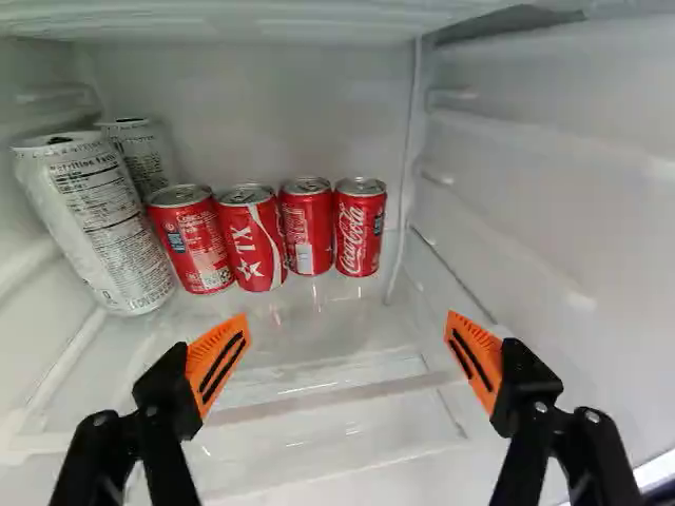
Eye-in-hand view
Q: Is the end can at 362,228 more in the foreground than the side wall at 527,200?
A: No
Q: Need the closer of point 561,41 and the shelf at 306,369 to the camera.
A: Point 561,41, I think.
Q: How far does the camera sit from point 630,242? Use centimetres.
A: It's about 13.8 centimetres away.
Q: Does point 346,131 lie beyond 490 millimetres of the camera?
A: No
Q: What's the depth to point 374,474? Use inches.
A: Point 374,474 sits about 11.8 inches away.
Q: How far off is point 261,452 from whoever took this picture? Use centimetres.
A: Around 30.7 centimetres.
